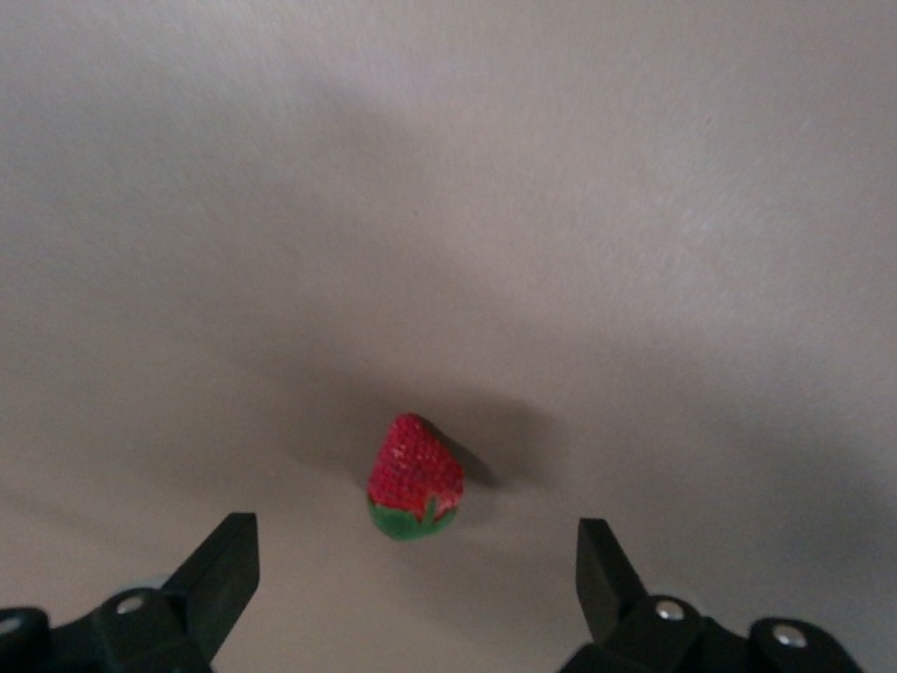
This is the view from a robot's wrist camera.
**How far left or right, up or down, and forward or back must the fingertips move to reach the strawberry (centimeters)? Leave out the unit. Count right and up and forward as positive.**
(-0.1, +1.9, +0.3)

